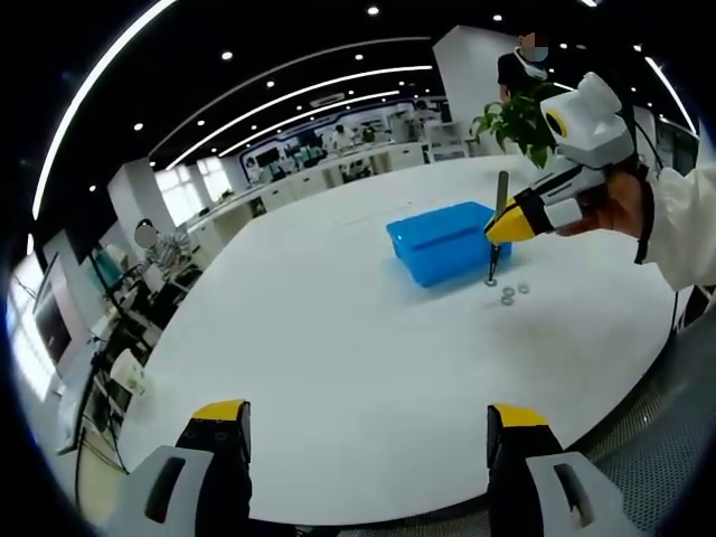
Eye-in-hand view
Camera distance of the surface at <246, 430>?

3 inches, roughly.

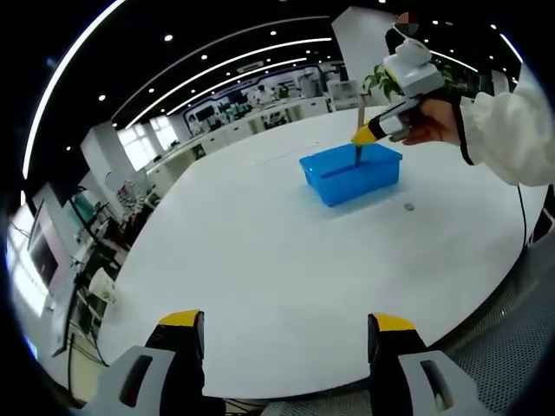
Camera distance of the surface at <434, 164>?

12 inches, roughly.

